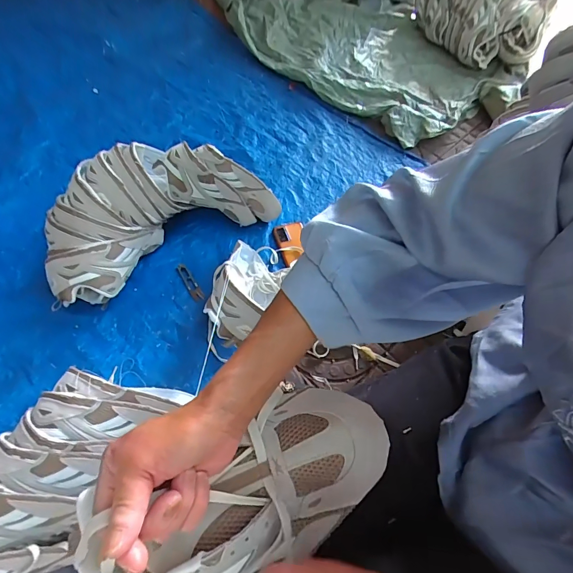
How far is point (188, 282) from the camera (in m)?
0.794
